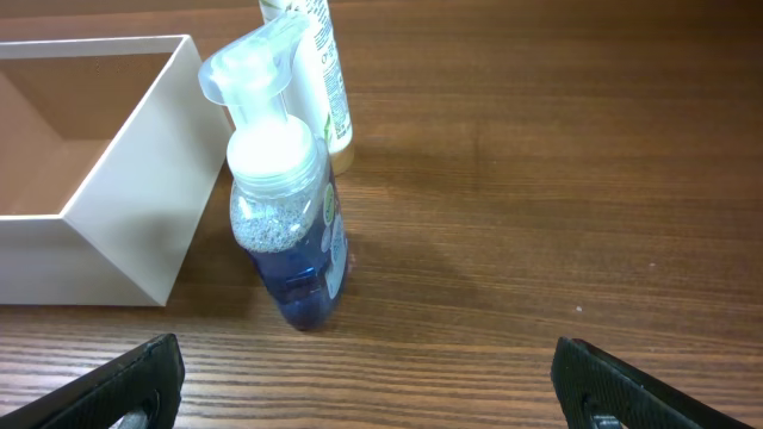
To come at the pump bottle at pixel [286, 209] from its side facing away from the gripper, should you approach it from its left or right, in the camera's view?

left

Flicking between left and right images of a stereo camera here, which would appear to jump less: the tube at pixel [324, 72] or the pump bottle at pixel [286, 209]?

the tube

